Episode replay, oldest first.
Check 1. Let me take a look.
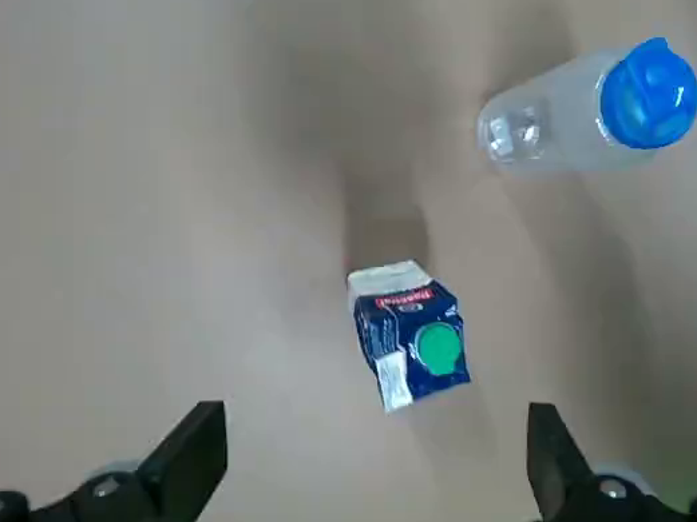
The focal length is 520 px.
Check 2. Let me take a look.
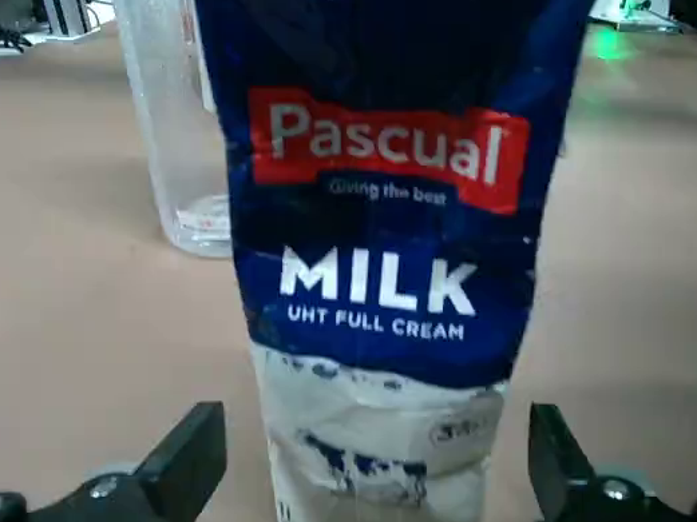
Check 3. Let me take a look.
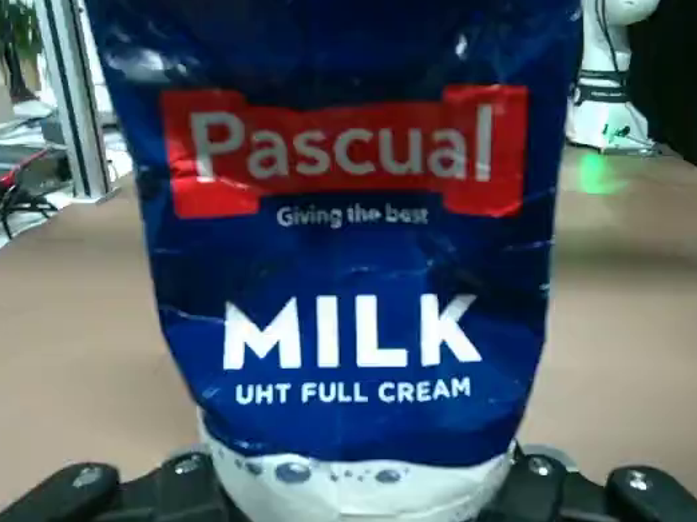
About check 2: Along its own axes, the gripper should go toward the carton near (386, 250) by zero centimetres right and five centimetres up.
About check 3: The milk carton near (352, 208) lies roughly ten centimetres from the fingertips.
